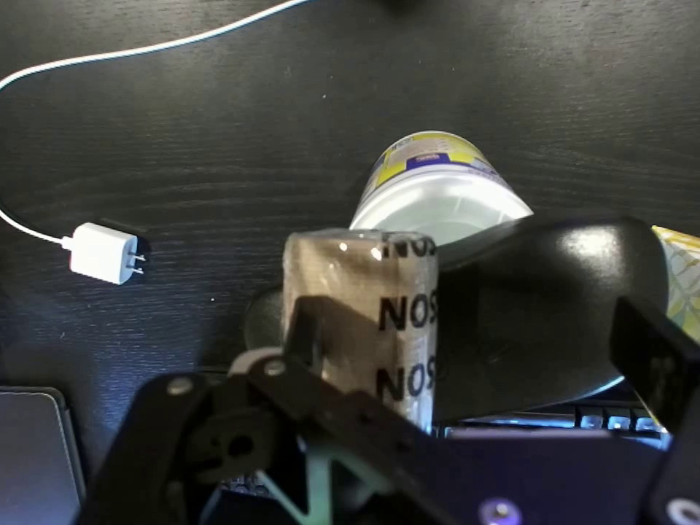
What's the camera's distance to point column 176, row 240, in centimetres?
48 centimetres
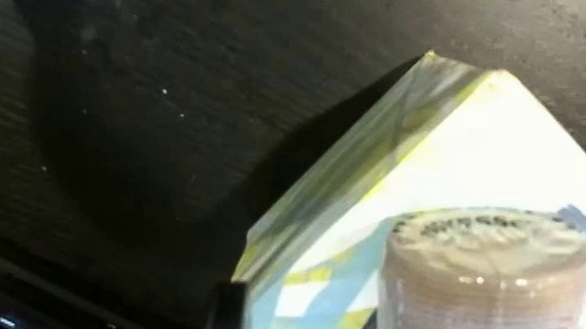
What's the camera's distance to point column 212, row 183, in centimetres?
33 centimetres
